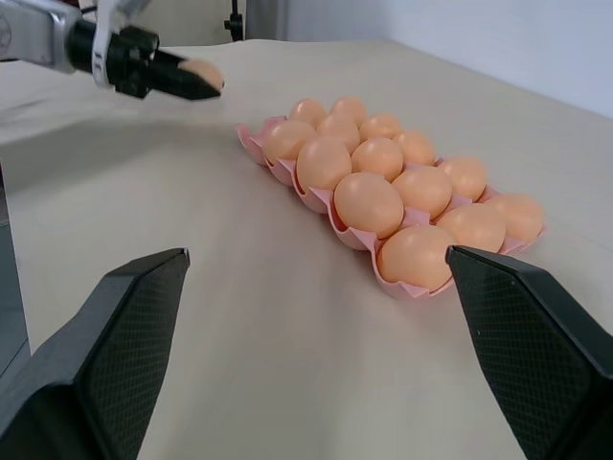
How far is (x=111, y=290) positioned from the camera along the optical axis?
7.0 cm

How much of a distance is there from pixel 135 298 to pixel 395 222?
0.203 m

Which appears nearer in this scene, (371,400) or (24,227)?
(371,400)

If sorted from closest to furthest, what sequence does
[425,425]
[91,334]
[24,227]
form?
[91,334], [425,425], [24,227]

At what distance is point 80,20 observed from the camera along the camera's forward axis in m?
0.332

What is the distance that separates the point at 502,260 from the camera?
0.278 feet

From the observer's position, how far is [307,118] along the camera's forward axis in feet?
1.157

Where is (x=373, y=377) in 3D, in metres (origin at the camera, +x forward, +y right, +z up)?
(0.191, 0.036, -0.075)

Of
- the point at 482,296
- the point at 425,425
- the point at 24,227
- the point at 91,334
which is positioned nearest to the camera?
the point at 91,334

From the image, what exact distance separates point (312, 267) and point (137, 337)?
7.44 inches

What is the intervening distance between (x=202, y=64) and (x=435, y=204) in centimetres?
26.6

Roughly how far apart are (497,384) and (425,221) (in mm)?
192

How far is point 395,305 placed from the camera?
9.17 inches

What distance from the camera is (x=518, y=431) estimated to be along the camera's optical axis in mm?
71

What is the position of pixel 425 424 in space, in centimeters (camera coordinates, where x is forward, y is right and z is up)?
(17.3, 5.7, -9.0)

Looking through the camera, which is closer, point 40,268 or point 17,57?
point 40,268

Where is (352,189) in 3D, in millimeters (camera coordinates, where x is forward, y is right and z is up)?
(253, 34, 27)

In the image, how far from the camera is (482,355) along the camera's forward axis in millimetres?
85

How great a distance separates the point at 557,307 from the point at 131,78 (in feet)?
1.247

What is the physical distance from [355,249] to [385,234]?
0.081ft

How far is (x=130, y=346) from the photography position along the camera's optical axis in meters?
0.067

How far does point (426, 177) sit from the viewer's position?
0.275 metres

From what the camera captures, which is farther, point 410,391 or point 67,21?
point 67,21
